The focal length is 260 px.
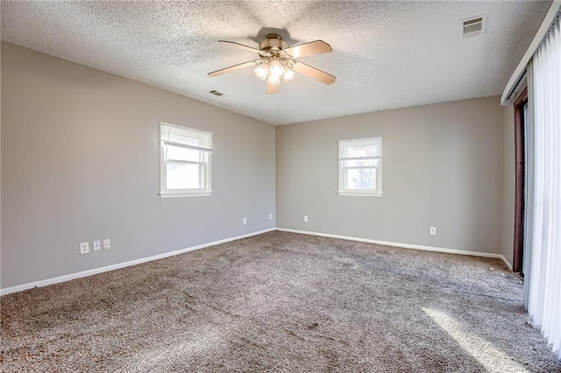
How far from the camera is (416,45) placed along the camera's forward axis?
2508 millimetres

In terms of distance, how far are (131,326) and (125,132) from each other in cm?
243

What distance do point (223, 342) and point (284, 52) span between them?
2.38m

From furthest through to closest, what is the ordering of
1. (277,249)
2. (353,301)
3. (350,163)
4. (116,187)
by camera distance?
1. (350,163)
2. (277,249)
3. (116,187)
4. (353,301)

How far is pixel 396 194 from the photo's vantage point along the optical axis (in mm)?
4602

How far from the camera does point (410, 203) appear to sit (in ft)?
14.7

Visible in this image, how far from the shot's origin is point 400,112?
4555 millimetres

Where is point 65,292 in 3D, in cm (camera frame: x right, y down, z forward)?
(-212, 105, 254)

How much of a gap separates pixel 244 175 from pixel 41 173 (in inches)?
120

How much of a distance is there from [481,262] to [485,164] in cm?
147

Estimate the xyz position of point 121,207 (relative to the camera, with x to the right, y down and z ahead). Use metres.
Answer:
(-2.06, 0.27, 3.34)

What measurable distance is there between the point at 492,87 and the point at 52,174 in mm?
5545

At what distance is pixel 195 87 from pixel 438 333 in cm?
388

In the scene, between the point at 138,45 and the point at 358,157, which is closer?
the point at 138,45

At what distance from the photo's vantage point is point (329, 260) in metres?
3.69

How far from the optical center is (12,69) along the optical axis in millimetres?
2533

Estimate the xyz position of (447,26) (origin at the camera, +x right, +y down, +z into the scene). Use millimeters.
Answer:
(1421, -1361, 2197)

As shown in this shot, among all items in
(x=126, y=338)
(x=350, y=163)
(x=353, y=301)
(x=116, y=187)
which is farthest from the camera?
(x=350, y=163)

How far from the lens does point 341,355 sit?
1.65 meters

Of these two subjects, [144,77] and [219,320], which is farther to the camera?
[144,77]

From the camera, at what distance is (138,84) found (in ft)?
11.5

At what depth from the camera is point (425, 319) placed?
2096mm

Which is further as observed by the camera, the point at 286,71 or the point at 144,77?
the point at 144,77
